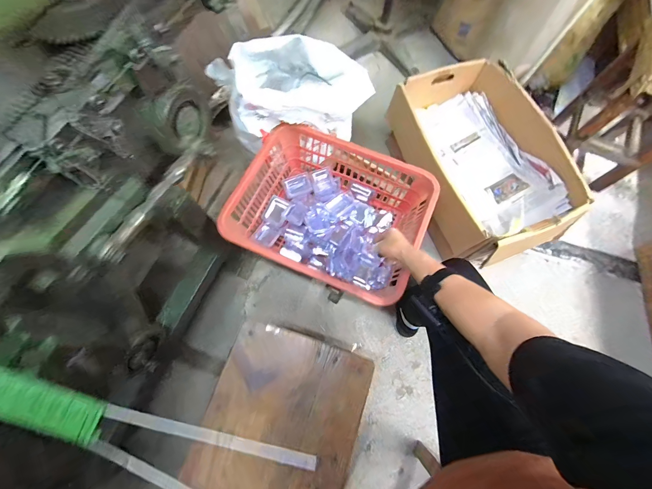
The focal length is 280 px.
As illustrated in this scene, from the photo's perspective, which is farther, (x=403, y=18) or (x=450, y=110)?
(x=403, y=18)

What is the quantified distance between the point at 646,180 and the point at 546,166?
817 mm

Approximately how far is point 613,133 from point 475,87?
71.6 cm

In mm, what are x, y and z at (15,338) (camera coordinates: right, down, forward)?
(-440, 133, 394)

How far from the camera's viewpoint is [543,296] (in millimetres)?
1028

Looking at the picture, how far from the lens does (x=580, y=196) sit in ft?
2.732

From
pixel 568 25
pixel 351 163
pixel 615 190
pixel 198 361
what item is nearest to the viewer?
pixel 351 163

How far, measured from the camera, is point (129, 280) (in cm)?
102.2

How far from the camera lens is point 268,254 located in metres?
0.657

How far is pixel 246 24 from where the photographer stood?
1.204m

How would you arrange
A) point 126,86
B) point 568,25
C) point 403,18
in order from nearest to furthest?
point 126,86 < point 568,25 < point 403,18

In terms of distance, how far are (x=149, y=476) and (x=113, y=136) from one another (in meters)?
0.430

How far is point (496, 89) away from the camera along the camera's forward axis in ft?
3.323

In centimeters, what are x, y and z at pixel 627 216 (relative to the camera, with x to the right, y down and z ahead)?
(126.3, -11.7, 116.5)

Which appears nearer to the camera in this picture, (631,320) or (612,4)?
(631,320)

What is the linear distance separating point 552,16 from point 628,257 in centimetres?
97.8

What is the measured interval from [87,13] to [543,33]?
140.0cm

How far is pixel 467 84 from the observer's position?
1059 millimetres

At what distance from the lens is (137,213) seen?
0.460 m

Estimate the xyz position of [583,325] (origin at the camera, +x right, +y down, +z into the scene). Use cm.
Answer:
(92.8, 29.1, 100.1)

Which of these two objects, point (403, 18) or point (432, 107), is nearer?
point (432, 107)

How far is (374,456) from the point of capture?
83.8 cm

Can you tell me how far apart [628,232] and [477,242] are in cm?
87.1
